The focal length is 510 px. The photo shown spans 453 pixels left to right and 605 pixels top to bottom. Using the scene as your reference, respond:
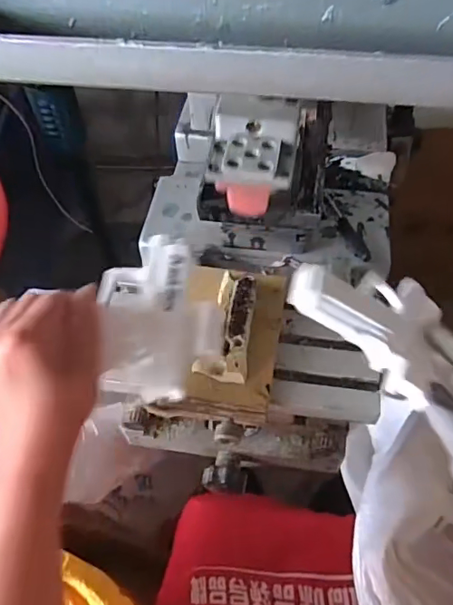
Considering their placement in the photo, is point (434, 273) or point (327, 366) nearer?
point (327, 366)

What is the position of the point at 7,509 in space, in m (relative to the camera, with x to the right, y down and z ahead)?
(-0.127, 0.120, 0.292)

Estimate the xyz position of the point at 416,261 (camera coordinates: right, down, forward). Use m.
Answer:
(0.533, -0.114, 1.415)

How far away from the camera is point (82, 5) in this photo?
0.623ft

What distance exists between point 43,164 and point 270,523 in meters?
1.243

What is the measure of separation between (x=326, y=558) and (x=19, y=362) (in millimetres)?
483

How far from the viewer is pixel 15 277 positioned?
61.87 inches

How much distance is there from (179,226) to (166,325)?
0.965ft

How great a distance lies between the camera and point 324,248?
0.587 meters

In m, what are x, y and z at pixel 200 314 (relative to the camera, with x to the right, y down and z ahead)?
(-0.018, 0.008, 0.354)

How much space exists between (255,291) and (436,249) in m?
1.068

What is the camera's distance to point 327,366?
0.412 meters

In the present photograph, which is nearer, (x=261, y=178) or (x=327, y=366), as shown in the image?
(x=261, y=178)

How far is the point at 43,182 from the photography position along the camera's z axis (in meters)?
1.517

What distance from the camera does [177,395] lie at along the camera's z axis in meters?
0.323

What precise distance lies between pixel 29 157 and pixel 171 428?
125.0 cm

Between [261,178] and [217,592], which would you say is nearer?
[261,178]

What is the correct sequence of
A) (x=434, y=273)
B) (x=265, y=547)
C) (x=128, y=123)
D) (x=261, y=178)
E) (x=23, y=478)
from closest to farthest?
1. (x=23, y=478)
2. (x=261, y=178)
3. (x=265, y=547)
4. (x=434, y=273)
5. (x=128, y=123)

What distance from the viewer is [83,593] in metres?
0.398

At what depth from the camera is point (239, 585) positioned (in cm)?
55.0

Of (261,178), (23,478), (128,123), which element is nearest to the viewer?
(23,478)

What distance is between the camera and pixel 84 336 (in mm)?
315

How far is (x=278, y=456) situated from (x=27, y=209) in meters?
1.342
